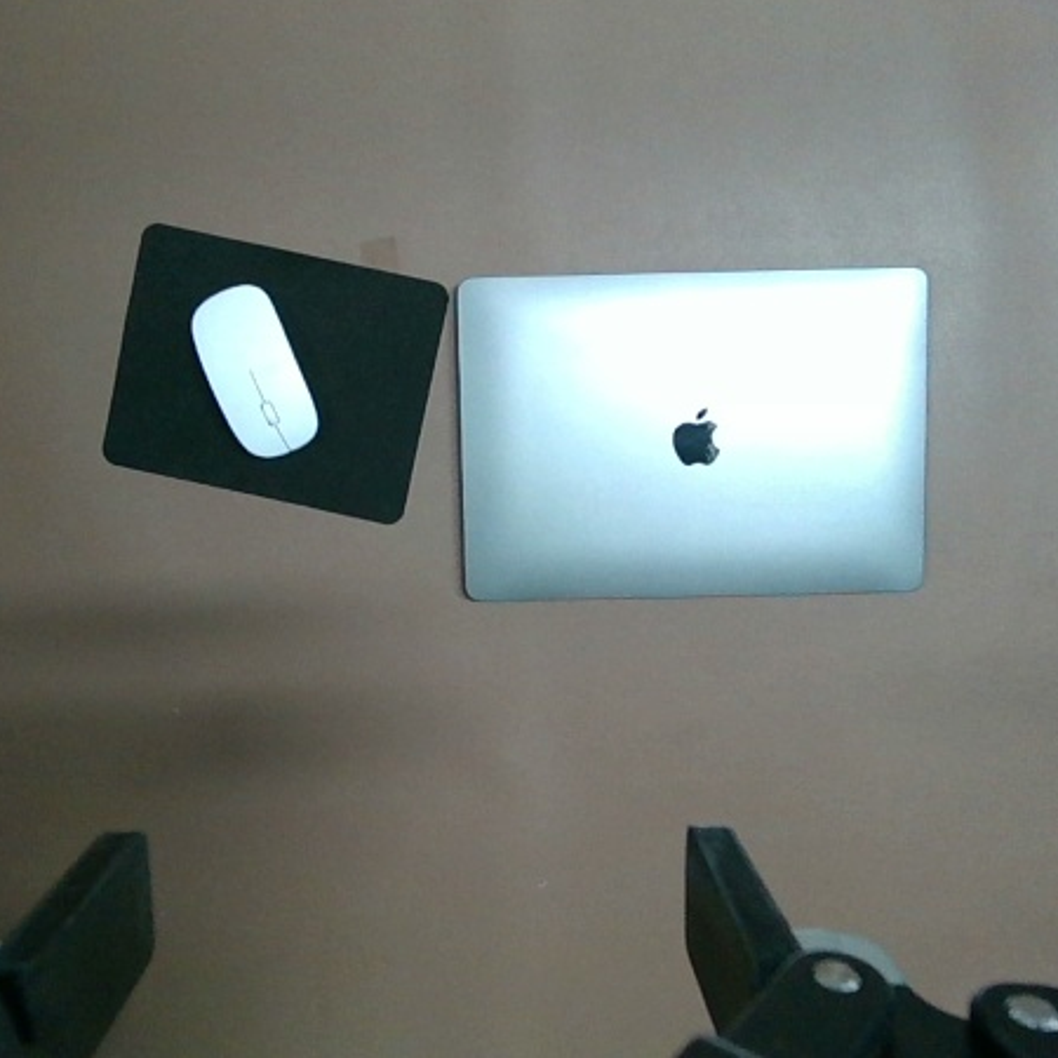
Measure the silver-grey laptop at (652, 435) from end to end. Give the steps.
Physical size: about 30.2 cm
Edges: (462, 440), (925, 429)
Size in pixels = sqrt((925 - 462)^2 + (440 - 429)^2) = 463 px
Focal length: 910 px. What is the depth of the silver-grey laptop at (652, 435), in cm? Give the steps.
Depth = focal length * physical size / size in pixels = 910 * 30.2 / 463 = 59.4 cm
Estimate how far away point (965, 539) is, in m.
0.601
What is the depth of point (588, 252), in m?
0.591
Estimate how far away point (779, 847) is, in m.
0.623
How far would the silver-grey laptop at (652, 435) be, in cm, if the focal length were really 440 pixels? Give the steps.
Depth = focal length * physical size / size in pixels = 440 * 30.2 / 463 = 28.7 cm
